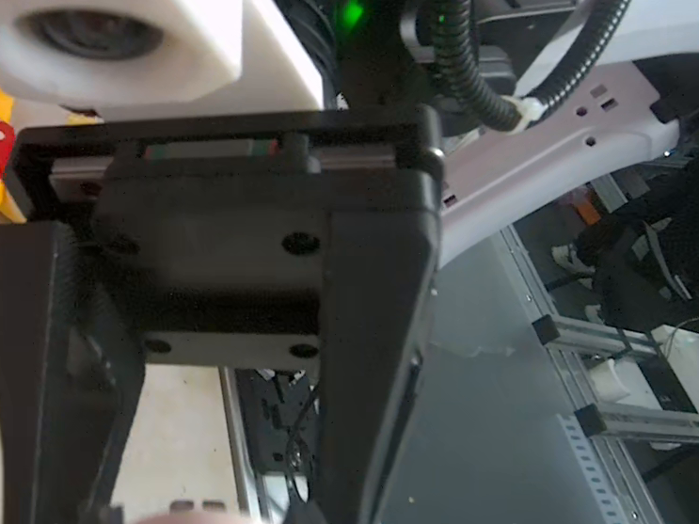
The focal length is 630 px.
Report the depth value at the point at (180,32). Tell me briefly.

The depth is 7 cm.

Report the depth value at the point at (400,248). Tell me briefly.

The depth is 12 cm.

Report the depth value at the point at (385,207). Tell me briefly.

The depth is 13 cm.

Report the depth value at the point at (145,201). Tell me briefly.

The depth is 13 cm.

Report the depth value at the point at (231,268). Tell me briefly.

The depth is 15 cm.

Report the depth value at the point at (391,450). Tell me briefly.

The depth is 12 cm.

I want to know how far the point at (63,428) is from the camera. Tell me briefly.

12 cm from the camera.

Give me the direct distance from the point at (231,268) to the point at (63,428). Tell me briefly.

Best guess: 5 cm.

